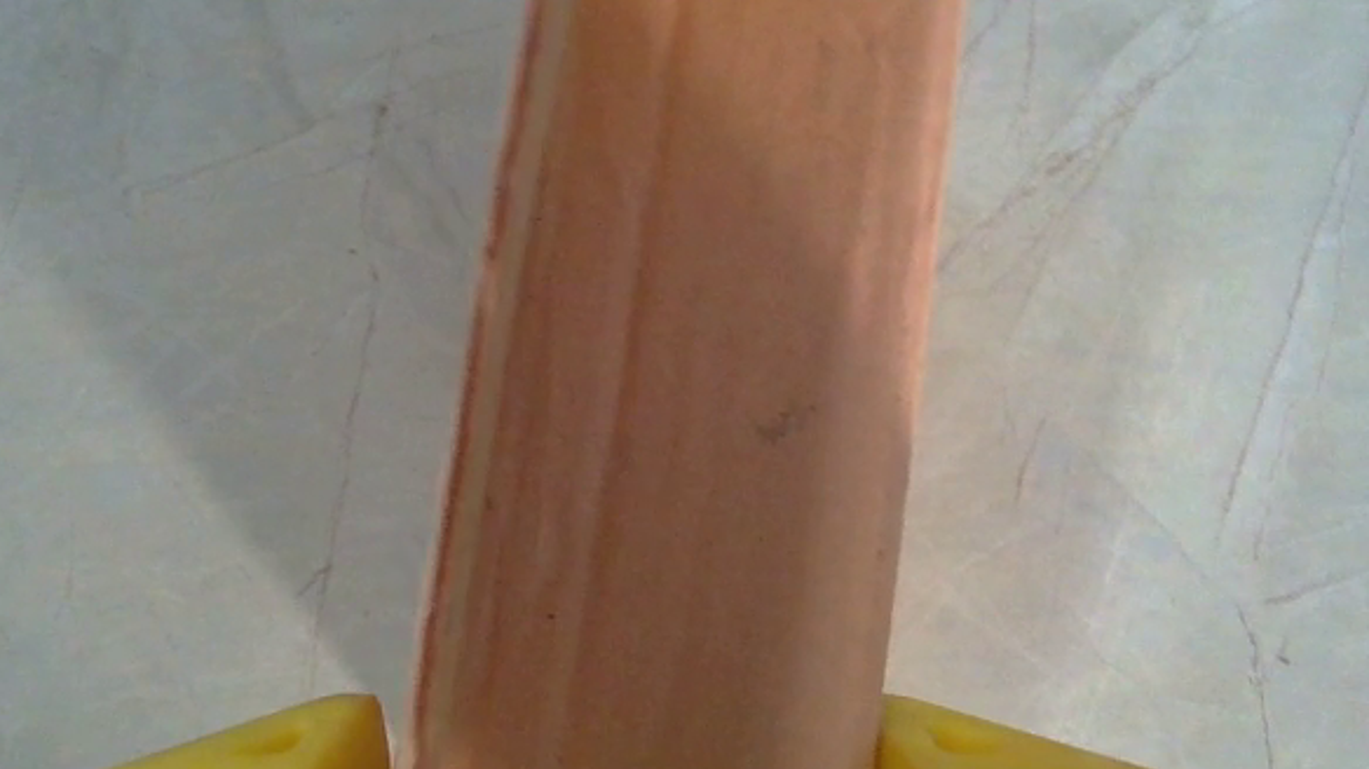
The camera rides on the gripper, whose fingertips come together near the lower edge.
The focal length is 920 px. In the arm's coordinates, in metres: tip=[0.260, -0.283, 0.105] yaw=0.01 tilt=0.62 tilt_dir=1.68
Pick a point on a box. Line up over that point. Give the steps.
Box: pixel (690, 420)
Where the gripper would land: (613, 747)
Error right in the picture ≈ 0.008 m
Error up in the picture ≈ 0.031 m
Picture right, in the arm's axes = (cos(yaw), sin(yaw)) = (cos(0.01), sin(0.01)) = (1.000, 0.010)
Picture up, in the arm's axes = (-sin(yaw), cos(yaw)) = (-0.010, 1.000)
Move = error right × picture right + error up × picture up = 0.008 × (1.000, 0.010) + 0.031 × (-0.010, 1.000) = (0.008, 0.031) m
New position = tip + move = (0.260, -0.283) + (0.008, 0.031) = (0.268, -0.252) m
Distance to move = √(0.008² + 0.031²) = 0.032 m
Lined up before moving (within 0.02 m)? 0.032 ≥ 0.02, so no
